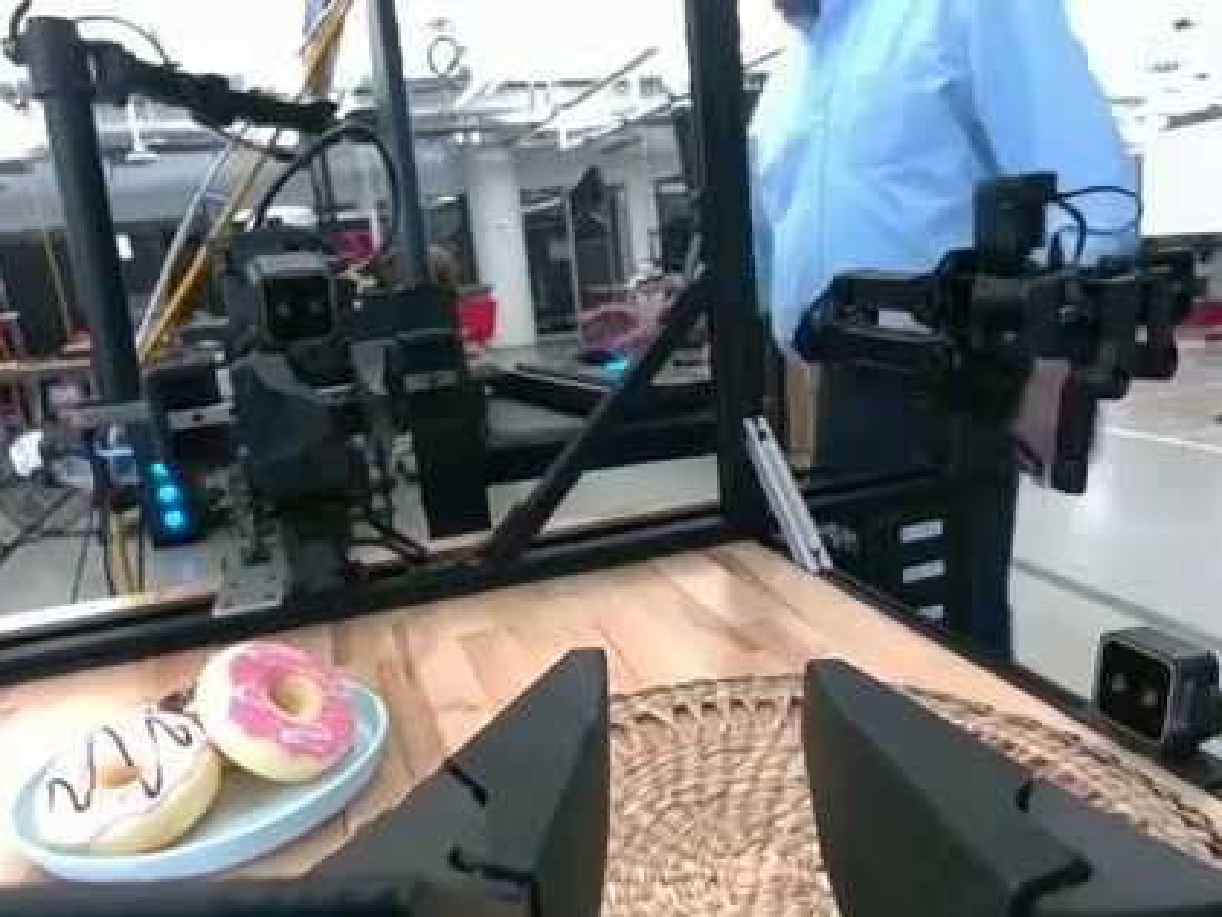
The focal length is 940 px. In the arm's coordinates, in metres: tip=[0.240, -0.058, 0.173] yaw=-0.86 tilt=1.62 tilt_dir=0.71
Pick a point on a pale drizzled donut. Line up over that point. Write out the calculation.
Pale drizzled donut: pixel (132, 782)
Spot straight below the gripper: below the picture
Gap right in the picture ~ -0.258 m
Gap up in the picture ~ 0.280 m
Picture right, in the arm's axes = (cos(yaw), sin(yaw)) = (cos(-0.86), sin(-0.86)) = (0.652, -0.758)
Picture up, in the arm's axes = (-sin(yaw), cos(yaw)) = (0.758, 0.652)
Move = gap right * picture right + gap up * picture up = -0.258 * (0.652, -0.758) + 0.280 * (0.758, 0.652) = (0.044, 0.378) m
Goal = tip + move = (0.240, -0.058) + (0.044, 0.378) = (0.284, 0.320) m
Length of the move = sqrt(0.044**2 + 0.378**2) = 0.381 m
Already lined up (within 0.02 m)? 0.381 >= 0.02, so no
